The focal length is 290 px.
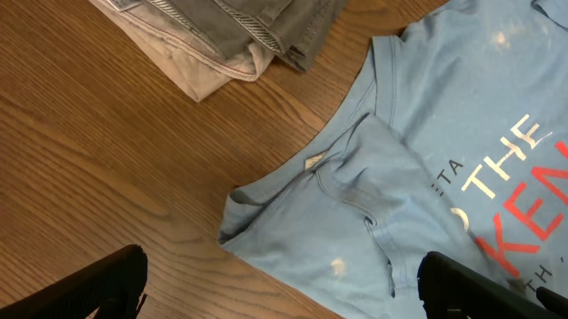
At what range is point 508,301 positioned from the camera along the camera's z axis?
0.06 m

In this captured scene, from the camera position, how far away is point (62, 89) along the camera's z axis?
273 millimetres

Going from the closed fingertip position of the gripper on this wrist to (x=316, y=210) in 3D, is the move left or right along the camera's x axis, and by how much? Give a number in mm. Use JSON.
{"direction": "right", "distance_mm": 31}

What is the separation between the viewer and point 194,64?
9.82 inches

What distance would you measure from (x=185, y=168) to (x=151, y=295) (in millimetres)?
131

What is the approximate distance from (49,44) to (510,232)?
483 millimetres

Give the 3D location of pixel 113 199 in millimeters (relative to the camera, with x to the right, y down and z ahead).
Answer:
(-167, 38, 278)

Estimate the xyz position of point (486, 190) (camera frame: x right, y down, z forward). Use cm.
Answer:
(19.8, 3.0, 28.1)

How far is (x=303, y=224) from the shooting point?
27.6cm

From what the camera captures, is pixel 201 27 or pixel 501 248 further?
pixel 501 248

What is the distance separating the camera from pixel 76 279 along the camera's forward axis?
67mm

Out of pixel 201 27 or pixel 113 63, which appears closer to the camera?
pixel 201 27

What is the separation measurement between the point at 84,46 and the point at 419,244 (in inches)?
14.63

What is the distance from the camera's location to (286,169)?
278 millimetres

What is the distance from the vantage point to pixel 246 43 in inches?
8.42

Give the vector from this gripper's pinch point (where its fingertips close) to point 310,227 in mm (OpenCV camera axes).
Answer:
(25, 31, 181)

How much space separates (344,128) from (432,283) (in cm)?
20.2

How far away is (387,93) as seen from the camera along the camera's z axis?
275 millimetres

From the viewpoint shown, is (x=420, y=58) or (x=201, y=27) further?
(x=420, y=58)

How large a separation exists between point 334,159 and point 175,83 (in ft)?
0.55

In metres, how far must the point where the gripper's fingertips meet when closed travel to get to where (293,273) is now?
0.20

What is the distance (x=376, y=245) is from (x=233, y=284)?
0.14 meters

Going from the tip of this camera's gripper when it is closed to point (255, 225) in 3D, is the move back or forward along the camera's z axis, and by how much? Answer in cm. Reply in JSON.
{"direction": "forward", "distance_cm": 17.2}

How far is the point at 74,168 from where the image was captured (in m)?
0.28

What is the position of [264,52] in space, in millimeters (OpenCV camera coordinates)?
(-17, -88, 235)
